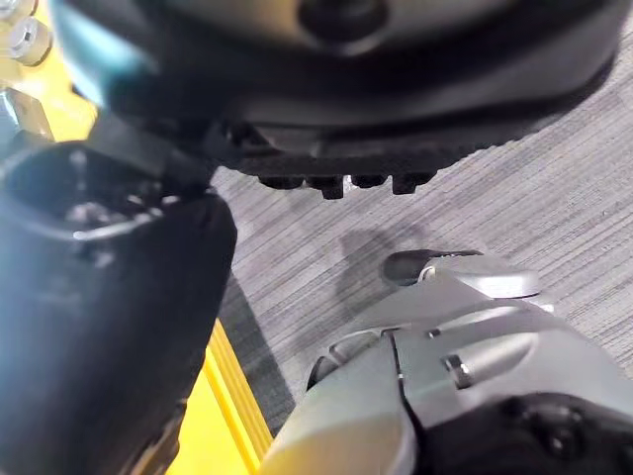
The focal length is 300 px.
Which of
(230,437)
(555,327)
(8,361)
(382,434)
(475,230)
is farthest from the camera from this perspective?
(475,230)

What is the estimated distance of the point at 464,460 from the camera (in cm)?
6.1

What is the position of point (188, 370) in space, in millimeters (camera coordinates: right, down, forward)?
(-28, 26, 63)

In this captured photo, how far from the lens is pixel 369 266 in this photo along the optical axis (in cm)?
60.6

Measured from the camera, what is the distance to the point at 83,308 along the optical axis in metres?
0.039

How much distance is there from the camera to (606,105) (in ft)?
1.745

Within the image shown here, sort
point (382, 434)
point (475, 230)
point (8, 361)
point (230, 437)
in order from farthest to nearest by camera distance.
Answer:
point (475, 230), point (230, 437), point (382, 434), point (8, 361)

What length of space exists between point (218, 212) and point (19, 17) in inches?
35.12

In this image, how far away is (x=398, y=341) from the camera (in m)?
0.112

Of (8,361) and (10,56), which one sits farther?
(10,56)

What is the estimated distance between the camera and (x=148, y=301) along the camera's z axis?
0.045 meters

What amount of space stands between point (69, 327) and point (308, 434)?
0.219ft

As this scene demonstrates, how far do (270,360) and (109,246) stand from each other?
0.664m

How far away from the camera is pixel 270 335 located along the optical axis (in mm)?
652

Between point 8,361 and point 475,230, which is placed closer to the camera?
point 8,361

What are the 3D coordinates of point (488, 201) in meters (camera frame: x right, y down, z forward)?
(0.309, -0.080, 0.563)

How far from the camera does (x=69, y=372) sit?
3.8 cm

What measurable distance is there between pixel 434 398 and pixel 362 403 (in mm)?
20

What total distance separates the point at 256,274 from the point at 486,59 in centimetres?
65.0

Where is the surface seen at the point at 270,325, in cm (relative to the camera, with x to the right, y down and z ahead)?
(-11.4, 17.7, 65.2)

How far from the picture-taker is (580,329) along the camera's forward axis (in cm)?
52.2

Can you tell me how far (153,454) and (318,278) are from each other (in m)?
0.568

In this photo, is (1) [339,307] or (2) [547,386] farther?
(1) [339,307]
